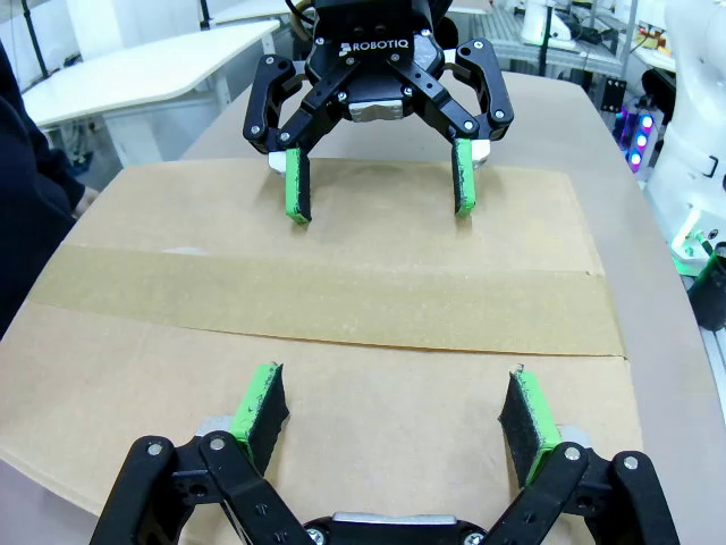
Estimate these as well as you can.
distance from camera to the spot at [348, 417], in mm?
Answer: 154 mm
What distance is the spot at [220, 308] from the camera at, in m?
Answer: 0.197 m
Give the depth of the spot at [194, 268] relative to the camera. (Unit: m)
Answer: 0.217 m
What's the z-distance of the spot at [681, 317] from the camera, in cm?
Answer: 28.9 cm
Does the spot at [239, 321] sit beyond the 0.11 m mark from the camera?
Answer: yes
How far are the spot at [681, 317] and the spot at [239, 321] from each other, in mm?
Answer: 356 mm
